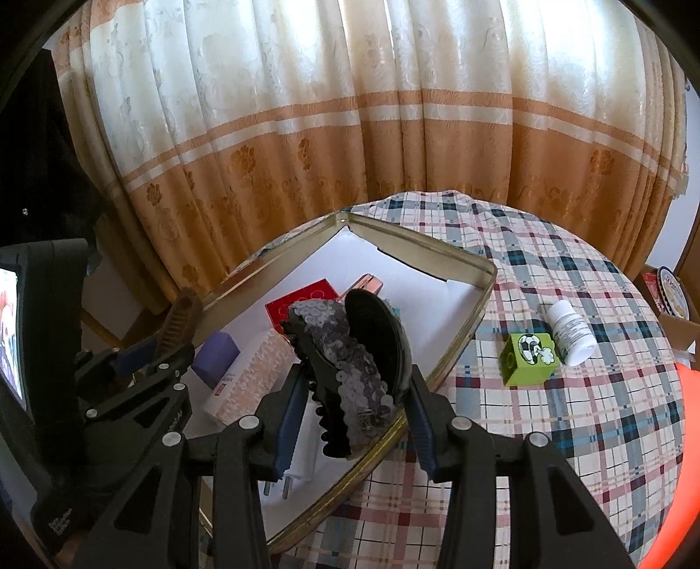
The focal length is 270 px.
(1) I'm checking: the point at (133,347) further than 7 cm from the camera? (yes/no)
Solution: Yes
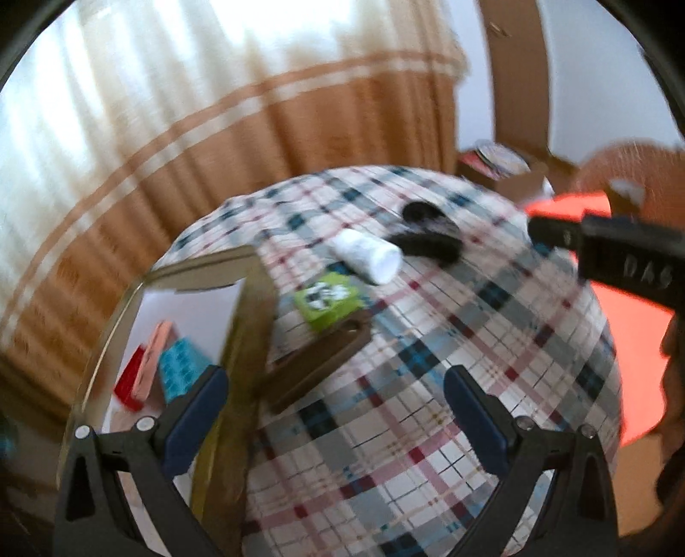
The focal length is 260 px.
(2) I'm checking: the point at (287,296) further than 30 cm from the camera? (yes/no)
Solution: No
